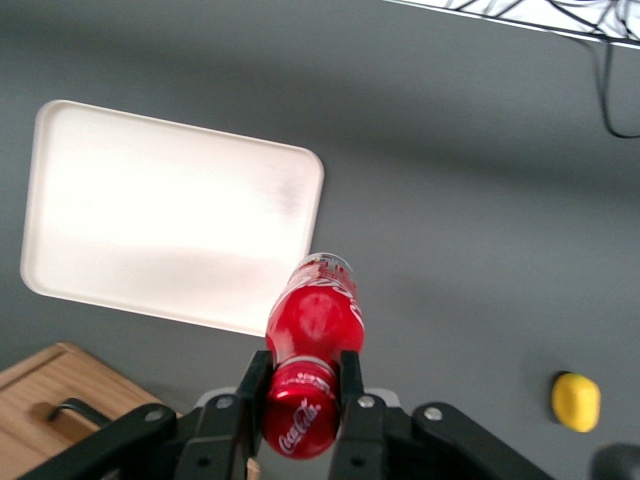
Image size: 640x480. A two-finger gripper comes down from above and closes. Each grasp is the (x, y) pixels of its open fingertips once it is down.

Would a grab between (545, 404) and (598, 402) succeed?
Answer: Yes

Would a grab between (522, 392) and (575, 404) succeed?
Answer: No

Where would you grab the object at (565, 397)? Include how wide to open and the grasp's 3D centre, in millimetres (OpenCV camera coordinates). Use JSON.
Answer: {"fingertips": [[549, 417], [594, 378]], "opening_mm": 85, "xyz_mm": [361, 230, 556]}

